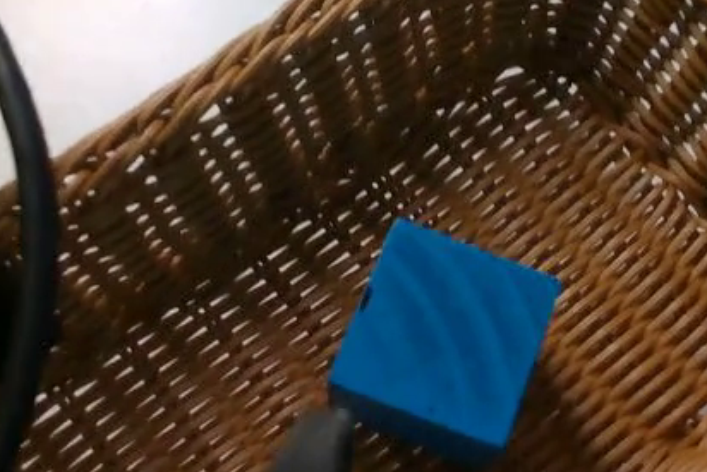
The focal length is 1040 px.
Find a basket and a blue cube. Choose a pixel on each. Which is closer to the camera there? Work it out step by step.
Basket: pixel (543, 76), depth: about 42.7 cm
Blue cube: pixel (440, 347), depth: about 27.1 cm
Compare the depths: 27.1 < 42.7
Answer: blue cube
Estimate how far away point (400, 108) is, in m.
0.399
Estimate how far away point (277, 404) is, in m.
0.378
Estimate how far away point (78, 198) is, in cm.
30.7
